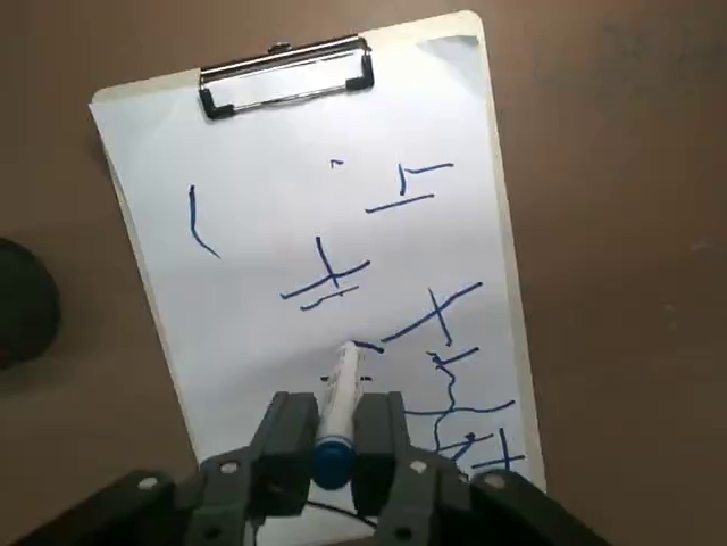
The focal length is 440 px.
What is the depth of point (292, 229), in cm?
25.8
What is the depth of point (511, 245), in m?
0.262
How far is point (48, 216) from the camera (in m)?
0.259
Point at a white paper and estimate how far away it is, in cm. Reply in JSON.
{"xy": [281, 176], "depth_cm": 25.2}
